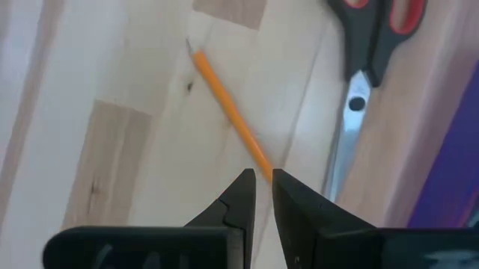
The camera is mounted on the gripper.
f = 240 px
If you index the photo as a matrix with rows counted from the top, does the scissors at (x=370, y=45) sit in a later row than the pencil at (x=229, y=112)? no
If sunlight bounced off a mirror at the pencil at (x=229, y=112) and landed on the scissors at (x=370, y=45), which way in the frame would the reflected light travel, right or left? right
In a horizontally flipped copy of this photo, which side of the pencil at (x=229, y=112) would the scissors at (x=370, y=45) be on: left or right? left
